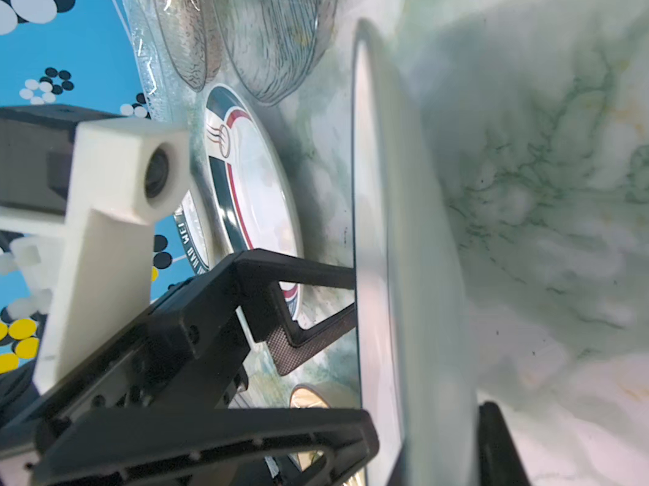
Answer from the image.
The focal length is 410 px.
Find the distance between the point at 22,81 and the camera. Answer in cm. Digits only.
68.9
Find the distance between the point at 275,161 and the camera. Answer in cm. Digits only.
27.1
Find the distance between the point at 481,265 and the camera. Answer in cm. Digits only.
14.9
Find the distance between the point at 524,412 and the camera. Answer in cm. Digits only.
15.1
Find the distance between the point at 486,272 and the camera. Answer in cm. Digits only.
14.7
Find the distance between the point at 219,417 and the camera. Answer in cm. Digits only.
13.7
